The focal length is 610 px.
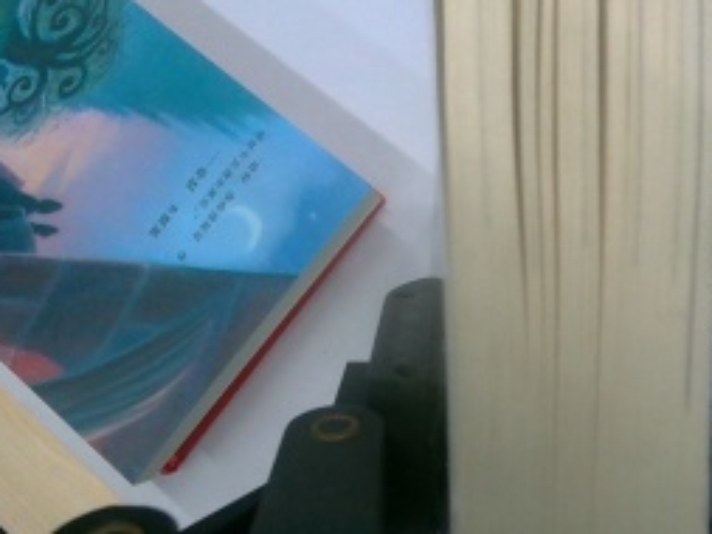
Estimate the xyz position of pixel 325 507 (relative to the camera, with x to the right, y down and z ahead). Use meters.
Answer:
(-0.003, 0.024, 0.061)

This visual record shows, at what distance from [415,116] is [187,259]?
134 millimetres

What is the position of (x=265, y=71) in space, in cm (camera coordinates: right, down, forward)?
(-4.7, -10.5, 34.1)

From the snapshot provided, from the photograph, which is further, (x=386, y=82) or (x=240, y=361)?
(x=386, y=82)

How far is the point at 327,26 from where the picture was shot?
338mm

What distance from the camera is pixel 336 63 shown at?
0.333 metres

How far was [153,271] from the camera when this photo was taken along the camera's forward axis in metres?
0.289

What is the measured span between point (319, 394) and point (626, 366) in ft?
0.880

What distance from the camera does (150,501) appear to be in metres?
0.321

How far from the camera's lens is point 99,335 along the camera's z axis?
29.2 centimetres

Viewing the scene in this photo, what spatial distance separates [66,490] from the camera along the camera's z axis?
351 millimetres

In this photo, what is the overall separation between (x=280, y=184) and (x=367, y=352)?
0.092m

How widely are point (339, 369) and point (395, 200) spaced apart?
0.090 meters

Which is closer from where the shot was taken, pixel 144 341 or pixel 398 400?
pixel 398 400

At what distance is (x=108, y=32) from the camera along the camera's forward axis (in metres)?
0.311

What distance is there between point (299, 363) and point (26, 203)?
147 millimetres

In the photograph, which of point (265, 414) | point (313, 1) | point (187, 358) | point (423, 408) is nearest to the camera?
point (423, 408)

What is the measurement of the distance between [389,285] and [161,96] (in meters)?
0.138

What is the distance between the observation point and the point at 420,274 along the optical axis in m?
0.307

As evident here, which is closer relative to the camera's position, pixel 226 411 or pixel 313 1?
pixel 226 411

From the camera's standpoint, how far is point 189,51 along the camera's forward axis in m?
0.300

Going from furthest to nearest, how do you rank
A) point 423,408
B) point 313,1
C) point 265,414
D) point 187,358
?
point 313,1 → point 265,414 → point 187,358 → point 423,408

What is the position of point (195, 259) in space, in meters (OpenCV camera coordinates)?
(-0.070, -0.003, 0.285)
